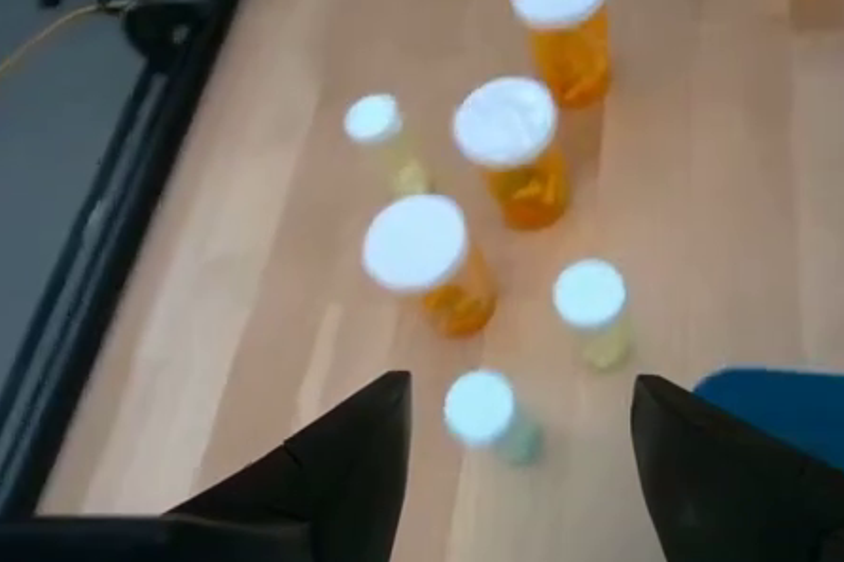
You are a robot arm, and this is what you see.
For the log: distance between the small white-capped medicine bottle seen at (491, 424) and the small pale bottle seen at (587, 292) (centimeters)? About 5.8cm apart.
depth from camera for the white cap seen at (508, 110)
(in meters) Close to 0.263m.
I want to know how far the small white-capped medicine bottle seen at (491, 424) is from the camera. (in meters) 0.213m, roughly.
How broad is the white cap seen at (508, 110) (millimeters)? Probably around 43mm.
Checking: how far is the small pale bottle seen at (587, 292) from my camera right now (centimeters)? It's about 21.9cm away.
